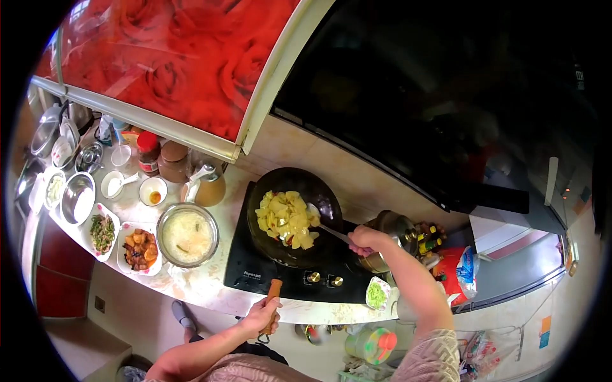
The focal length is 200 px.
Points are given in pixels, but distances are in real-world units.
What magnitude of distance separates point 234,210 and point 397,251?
1.818ft

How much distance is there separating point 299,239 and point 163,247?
45.1 cm

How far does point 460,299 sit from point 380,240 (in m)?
0.68

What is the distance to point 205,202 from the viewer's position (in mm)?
615

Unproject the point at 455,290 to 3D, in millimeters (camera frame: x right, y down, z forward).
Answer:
(659, 450, 619)

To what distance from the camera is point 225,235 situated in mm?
607

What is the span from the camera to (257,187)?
1.896 feet

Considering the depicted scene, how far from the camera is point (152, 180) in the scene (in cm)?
52.4

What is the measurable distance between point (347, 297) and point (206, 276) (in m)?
0.64

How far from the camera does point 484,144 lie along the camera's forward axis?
0.64 meters

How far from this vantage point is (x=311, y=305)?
63.2 centimetres

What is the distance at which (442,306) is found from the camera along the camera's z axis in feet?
0.80

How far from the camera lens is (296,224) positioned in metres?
0.65

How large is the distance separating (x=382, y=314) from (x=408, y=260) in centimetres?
59.9

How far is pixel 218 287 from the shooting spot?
52.5 centimetres

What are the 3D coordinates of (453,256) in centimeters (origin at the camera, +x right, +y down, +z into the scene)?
(69.2, 31.4, 71.8)

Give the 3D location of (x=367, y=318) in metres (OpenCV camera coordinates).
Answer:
(0.250, 0.553, 0.694)

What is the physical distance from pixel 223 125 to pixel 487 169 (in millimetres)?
1089
